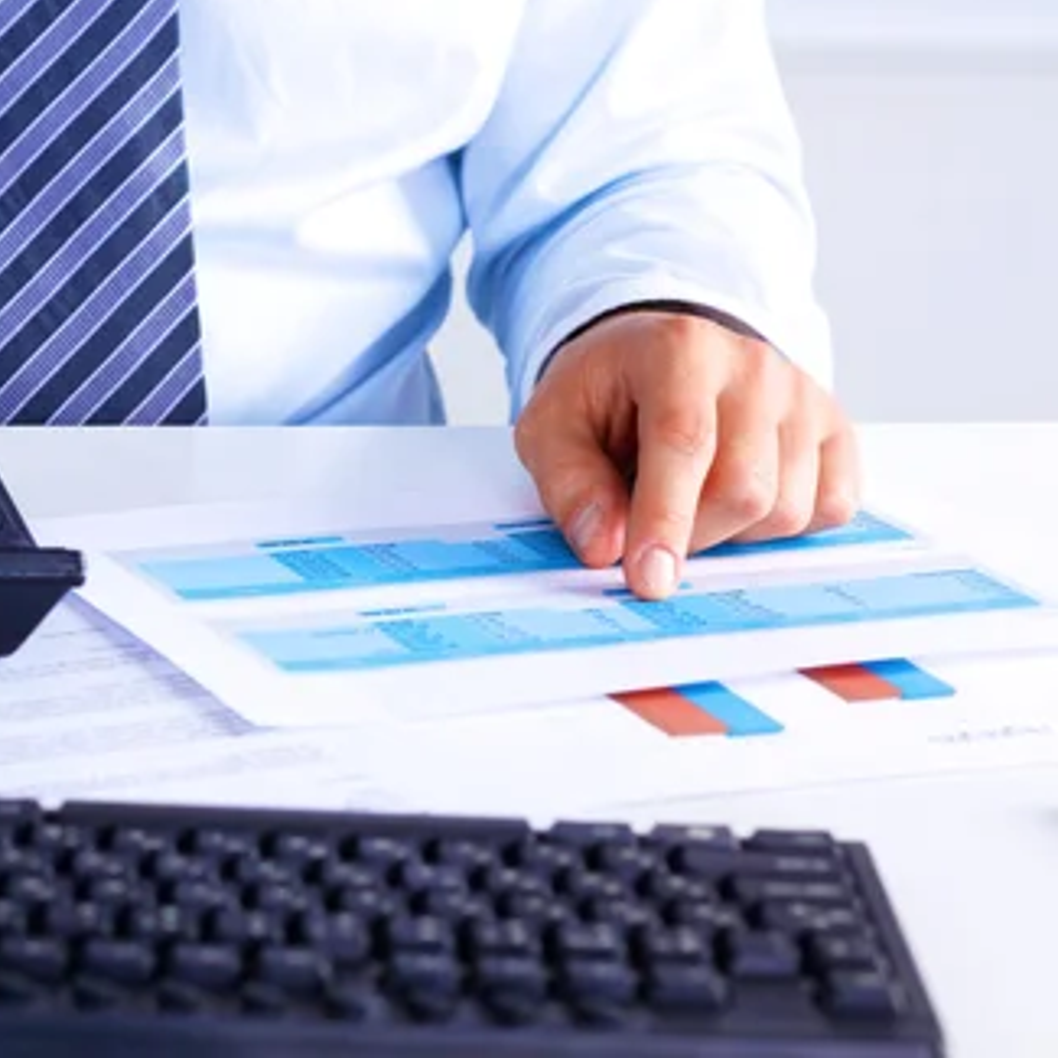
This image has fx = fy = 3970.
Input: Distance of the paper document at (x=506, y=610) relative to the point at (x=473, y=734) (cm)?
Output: Roughly 10.2 centimetres
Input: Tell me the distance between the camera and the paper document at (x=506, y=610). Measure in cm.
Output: Roughly 119.1 centimetres
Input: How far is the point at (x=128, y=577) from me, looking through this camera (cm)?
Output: Roughly 120.6 centimetres
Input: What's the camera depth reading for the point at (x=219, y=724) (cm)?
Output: Roughly 109.6 centimetres
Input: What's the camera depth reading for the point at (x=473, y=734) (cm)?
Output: Roughly 109.5 centimetres
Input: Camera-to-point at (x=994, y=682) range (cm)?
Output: Roughly 115.1 centimetres
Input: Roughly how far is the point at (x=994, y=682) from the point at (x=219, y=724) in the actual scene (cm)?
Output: Roughly 23.4 centimetres
